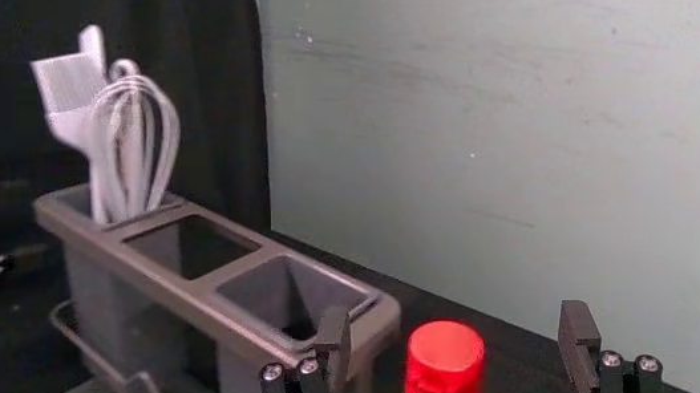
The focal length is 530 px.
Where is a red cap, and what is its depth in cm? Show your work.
Location: (445, 369)
Opposite edges: (404, 369), (483, 375)
Span in the image = √((483 - 404)² + (375 - 369)²) = 79 px
Real span ≈ 3.0 cm
Depth = focal length · real span / span in the image = 530 · 3.0 / 79 = 20.1 cm
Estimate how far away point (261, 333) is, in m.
0.21
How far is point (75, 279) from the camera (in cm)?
31.6
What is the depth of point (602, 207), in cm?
71.7
